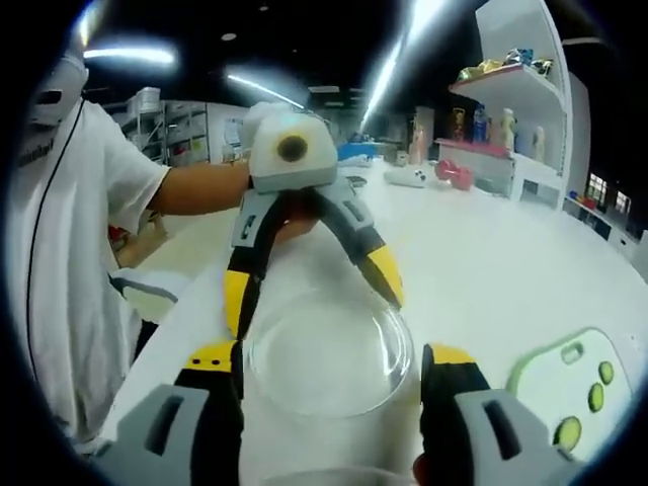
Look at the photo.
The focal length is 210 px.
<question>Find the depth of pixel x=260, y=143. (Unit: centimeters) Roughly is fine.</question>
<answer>15 cm</answer>
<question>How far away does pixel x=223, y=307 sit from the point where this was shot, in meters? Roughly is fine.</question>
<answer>0.17 m</answer>
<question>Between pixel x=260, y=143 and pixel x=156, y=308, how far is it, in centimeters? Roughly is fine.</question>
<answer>39 cm</answer>
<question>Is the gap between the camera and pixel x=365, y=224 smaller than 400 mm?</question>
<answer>yes</answer>
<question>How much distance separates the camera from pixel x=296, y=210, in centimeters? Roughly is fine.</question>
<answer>21 cm</answer>
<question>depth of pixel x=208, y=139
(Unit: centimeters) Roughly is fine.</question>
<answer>379 cm</answer>
